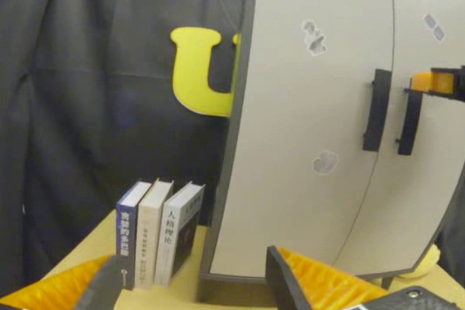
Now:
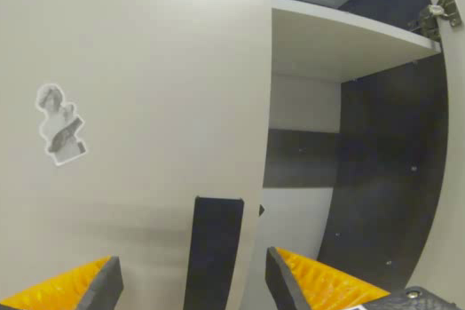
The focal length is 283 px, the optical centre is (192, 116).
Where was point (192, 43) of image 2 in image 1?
[368, 17]
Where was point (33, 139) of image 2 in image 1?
[307, 49]
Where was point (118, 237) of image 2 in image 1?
[340, 95]
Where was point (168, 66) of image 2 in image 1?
[360, 25]
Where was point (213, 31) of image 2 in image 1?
[375, 13]
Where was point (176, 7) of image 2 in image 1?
[361, 0]
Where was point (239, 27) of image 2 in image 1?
[383, 13]
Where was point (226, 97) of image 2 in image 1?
[380, 40]
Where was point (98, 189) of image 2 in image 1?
[335, 72]
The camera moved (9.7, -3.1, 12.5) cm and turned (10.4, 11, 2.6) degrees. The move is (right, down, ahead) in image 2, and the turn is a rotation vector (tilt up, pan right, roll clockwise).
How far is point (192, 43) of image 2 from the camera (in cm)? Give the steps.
Same point in image 1: (368, 17)
Lens distortion: too large to triangulate
Depth by eye ≈ 8.9 cm
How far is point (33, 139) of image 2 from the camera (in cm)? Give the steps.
Same point in image 1: (307, 49)
Lens distortion: too large to triangulate
Depth by eye ≈ 8.4 cm
